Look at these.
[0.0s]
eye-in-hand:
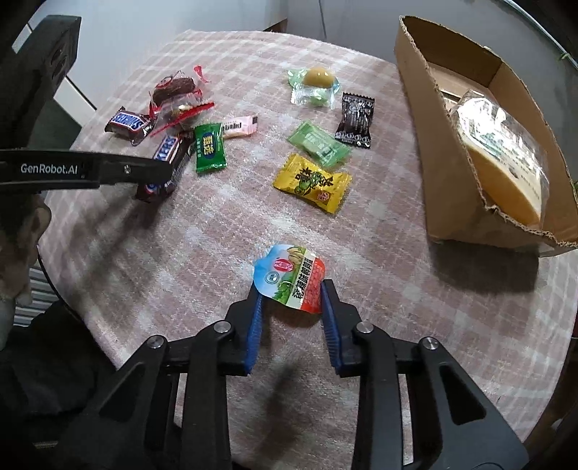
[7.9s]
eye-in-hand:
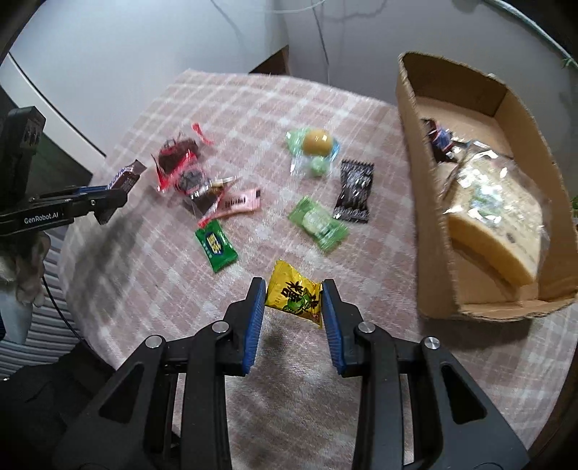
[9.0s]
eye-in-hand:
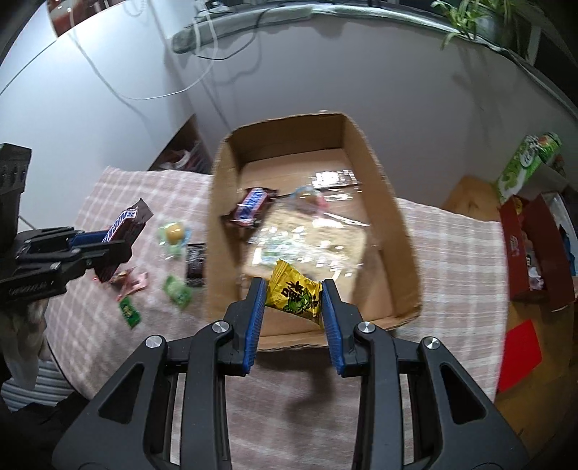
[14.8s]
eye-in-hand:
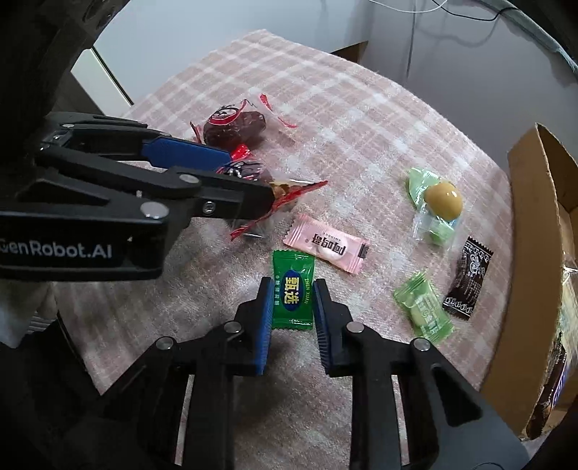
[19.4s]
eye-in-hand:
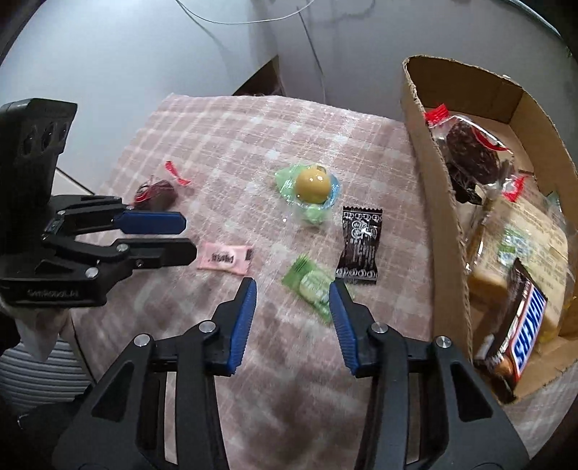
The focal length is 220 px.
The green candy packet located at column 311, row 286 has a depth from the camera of 14.3 centimeters.
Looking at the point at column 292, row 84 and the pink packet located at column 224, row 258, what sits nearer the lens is the pink packet located at column 224, row 258.
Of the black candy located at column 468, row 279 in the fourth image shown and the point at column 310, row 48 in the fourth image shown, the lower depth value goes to the black candy located at column 468, row 279 in the fourth image shown.
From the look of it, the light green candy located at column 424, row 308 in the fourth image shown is 10.9 centimeters from the camera.
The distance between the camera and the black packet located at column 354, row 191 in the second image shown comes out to 16.9 centimeters.
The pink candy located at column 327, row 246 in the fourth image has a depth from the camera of 13.0 centimeters.
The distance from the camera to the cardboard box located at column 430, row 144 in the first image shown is 11.9 centimeters.
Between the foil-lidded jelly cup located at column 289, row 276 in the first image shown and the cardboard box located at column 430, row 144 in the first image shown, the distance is 12.3 centimeters.
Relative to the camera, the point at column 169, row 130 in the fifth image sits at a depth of 26.5 centimeters.
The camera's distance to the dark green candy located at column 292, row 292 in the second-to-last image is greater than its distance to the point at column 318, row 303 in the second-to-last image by 2.2 centimeters.
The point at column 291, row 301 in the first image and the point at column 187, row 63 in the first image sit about 32.3 centimeters from each other.
